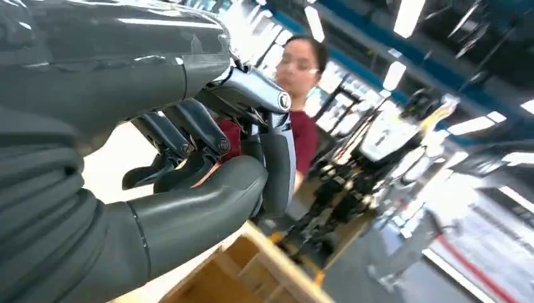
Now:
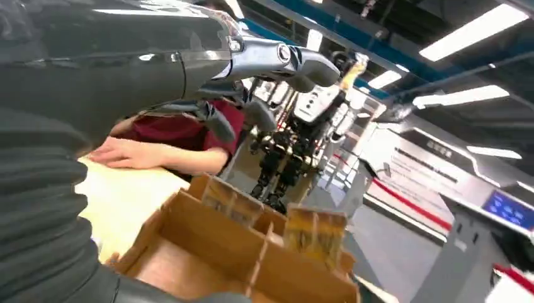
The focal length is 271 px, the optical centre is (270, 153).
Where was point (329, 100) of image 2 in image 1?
[402, 141]
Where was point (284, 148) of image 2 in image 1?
[343, 182]
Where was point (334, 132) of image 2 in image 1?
[403, 176]
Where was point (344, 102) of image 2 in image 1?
[420, 146]
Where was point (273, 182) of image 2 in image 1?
[325, 215]
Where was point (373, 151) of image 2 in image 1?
[443, 203]
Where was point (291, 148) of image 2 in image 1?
[350, 184]
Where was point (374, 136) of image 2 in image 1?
[446, 185]
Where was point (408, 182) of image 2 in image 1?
[481, 247]
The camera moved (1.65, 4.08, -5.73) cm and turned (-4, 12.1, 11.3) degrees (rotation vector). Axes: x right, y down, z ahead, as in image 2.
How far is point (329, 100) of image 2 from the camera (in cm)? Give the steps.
Same point in image 1: (402, 141)
Lens distortion: small
With the camera's turn undone = (402, 141) rotated by (4, -12.1, -11.3) degrees = (332, 105)
Parallax in y = 105 - 100 = 5 px, too small to triangulate
Depth by eye ~ 189.8 cm
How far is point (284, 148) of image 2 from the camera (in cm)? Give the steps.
Same point in image 1: (343, 182)
Lens distortion: small
With the camera's turn undone = (343, 182) rotated by (4, -12.1, -11.3) degrees = (287, 154)
Parallax in y = 154 - 148 = 6 px, too small to triangulate
Depth by eye ~ 202.1 cm
